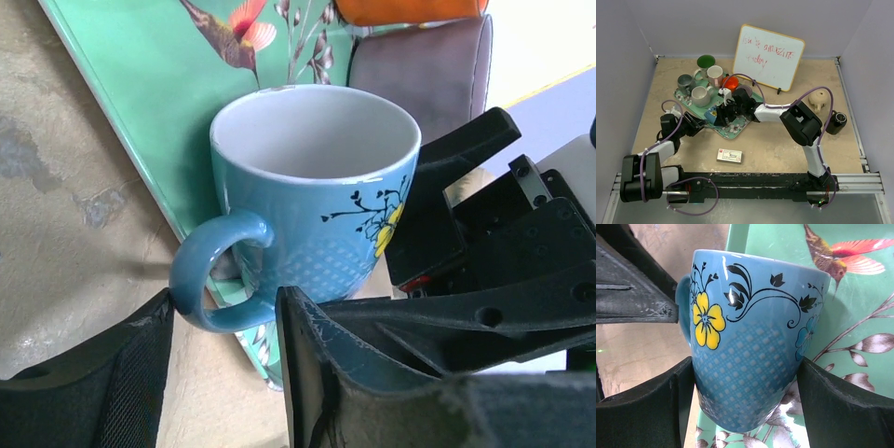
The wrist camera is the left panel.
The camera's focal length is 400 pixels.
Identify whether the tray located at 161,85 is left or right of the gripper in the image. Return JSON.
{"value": "left"}
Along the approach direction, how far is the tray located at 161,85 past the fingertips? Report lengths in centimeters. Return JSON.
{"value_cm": 7}
